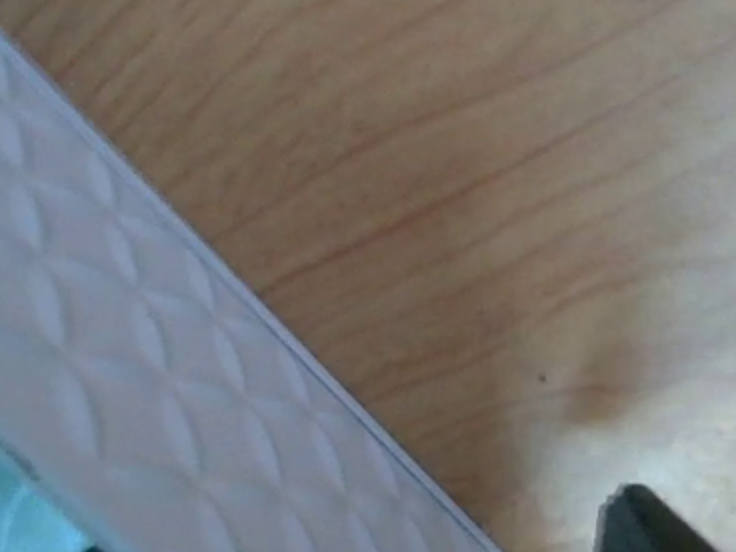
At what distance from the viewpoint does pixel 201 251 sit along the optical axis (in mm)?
103

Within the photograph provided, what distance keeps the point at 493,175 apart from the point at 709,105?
0.091 feet

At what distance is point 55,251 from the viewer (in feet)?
0.258

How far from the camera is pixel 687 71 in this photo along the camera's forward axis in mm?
92

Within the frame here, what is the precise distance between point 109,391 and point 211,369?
0.016 m

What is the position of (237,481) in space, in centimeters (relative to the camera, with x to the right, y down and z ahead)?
(-1.3, 2.0, 7.8)

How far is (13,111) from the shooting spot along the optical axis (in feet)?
0.291

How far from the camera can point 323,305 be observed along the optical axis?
0.353 feet

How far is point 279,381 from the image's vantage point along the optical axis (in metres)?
0.097

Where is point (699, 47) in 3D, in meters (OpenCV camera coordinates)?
(0.040, -0.028, 0.091)

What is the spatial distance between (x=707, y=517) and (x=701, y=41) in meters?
0.067

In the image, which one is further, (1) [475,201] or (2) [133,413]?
(1) [475,201]

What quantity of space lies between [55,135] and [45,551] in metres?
0.068

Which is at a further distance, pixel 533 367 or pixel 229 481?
pixel 533 367

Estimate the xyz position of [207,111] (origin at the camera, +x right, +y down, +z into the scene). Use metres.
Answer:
(-0.021, -0.021, 0.101)

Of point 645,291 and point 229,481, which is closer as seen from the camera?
point 229,481

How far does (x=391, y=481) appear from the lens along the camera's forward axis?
0.104 m

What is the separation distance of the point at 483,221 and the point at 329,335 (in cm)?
2.6

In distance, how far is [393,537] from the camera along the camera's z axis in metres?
0.095

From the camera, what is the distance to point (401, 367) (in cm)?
10.9

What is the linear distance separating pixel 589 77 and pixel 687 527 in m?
0.052
